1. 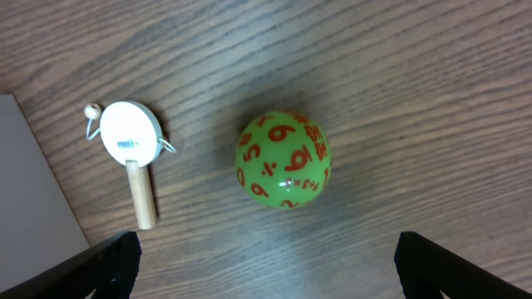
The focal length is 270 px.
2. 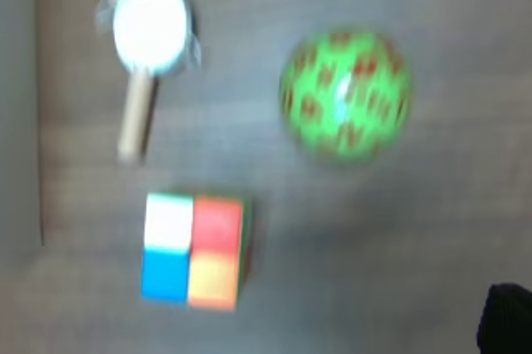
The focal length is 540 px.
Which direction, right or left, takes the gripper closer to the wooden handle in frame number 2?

left

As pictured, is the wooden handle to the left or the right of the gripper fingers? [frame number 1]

left

